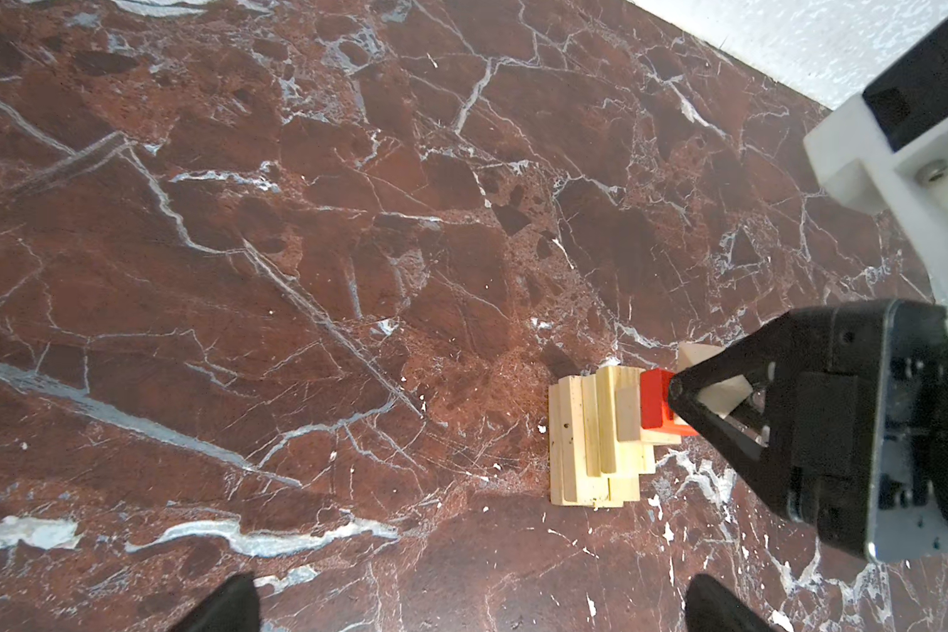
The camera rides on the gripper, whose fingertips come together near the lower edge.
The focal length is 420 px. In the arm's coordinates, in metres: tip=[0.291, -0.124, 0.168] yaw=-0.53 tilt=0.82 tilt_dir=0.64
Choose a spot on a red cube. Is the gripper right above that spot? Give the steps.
Red cube: pixel (655, 400)
Spot straight below the gripper: (361, 537)
Offset right in the image ≈ 0.133 m
Offset up in the image ≈ 0.064 m
Image right, in the arm's axes = (cos(yaw), sin(yaw)) = (cos(-0.53), sin(-0.53)) = (0.863, -0.506)
Image up, in the arm's axes = (-sin(yaw), cos(yaw)) = (0.506, 0.863)
Move = offset right × image right + offset up × image up = 0.133 × (0.863, -0.506) + 0.064 × (0.506, 0.863) = (0.147, -0.012) m
New position = tip + move = (0.291, -0.124) + (0.147, -0.012) = (0.438, -0.136) m
Length of the move = √(0.147² + (-0.012)²) = 0.147 m
Lined up (within 0.02 m)? 0.147 ≥ 0.02, so no
